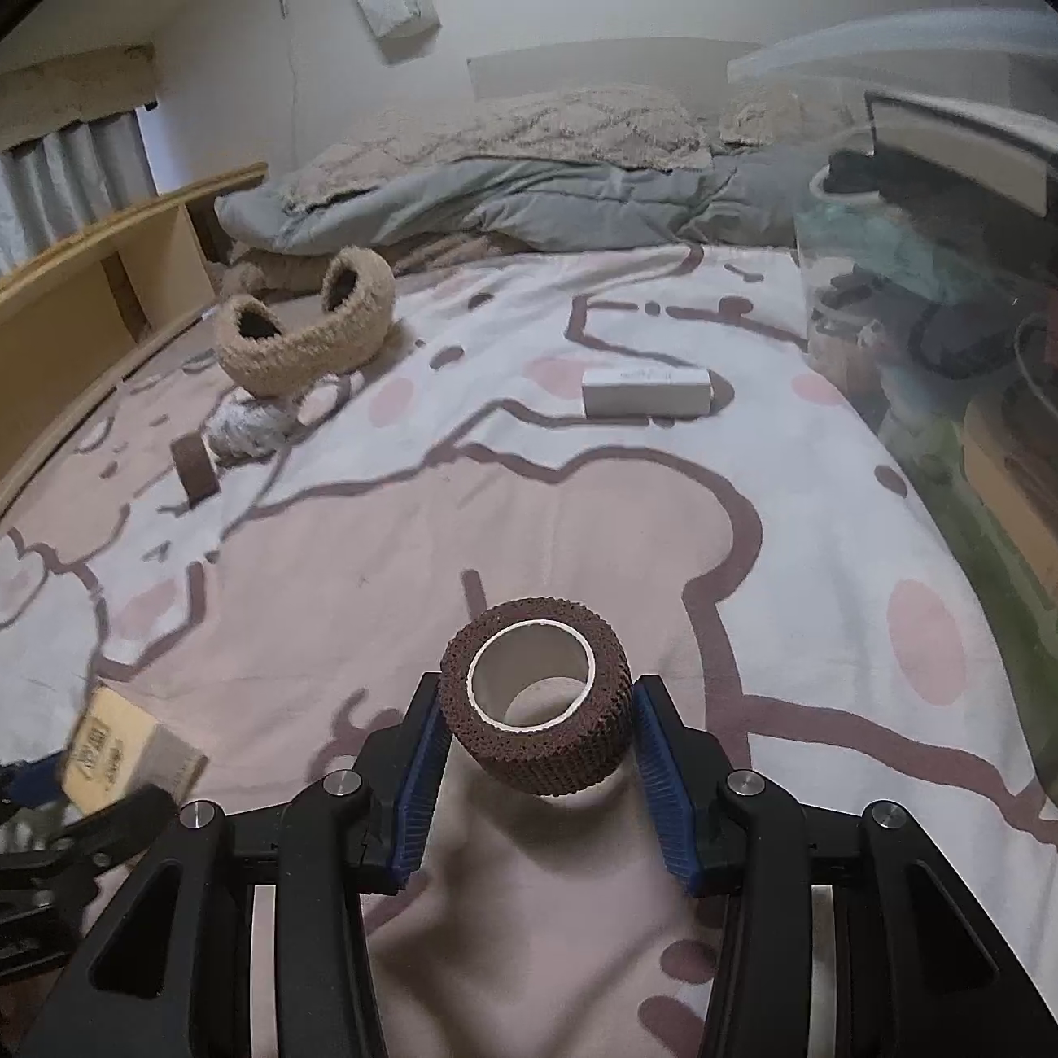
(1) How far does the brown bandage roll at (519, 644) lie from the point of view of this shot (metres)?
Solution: 0.116
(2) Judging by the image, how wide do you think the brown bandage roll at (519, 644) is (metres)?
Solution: 0.040
